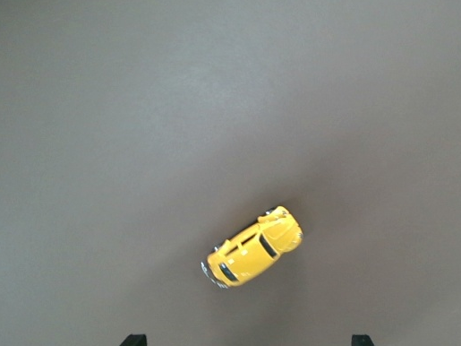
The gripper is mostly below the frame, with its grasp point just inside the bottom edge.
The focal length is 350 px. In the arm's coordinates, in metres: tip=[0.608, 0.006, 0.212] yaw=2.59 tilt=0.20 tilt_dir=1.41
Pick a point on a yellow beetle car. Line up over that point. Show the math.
Yellow beetle car: pixel (234, 262)
Going straight down, the gripper lands at: (246, 210)
Error right in the picture ≈ -0.014 m
Error up in the picture ≈ -0.045 m
Picture right, in the arm's axes = (cos(yaw), sin(yaw)) = (cos(2.59), sin(2.59)) = (-0.852, 0.524)
Picture up, in the arm's axes = (-sin(yaw), cos(yaw)) = (-0.524, -0.852)
Move = error right * picture right + error up * picture up = -0.014 * (-0.852, 0.524) + (-0.045) * (-0.524, -0.852) = (0.036, 0.031) m
Goal = tip + move = (0.608, 0.006) + (0.036, 0.031) = (0.644, 0.037) m
Distance to move = sqrt(0.036^2 + 0.031^2) = 0.048 m
Lined up before moving (within 0.02 m)? 0.048 >= 0.02, so no
